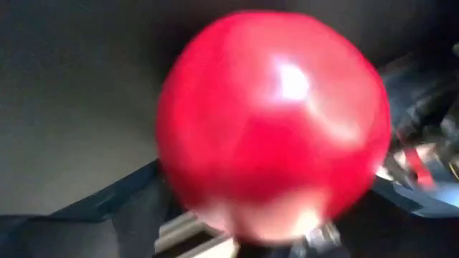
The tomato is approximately 74 millimeters in width.
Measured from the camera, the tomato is 64 millimeters away.
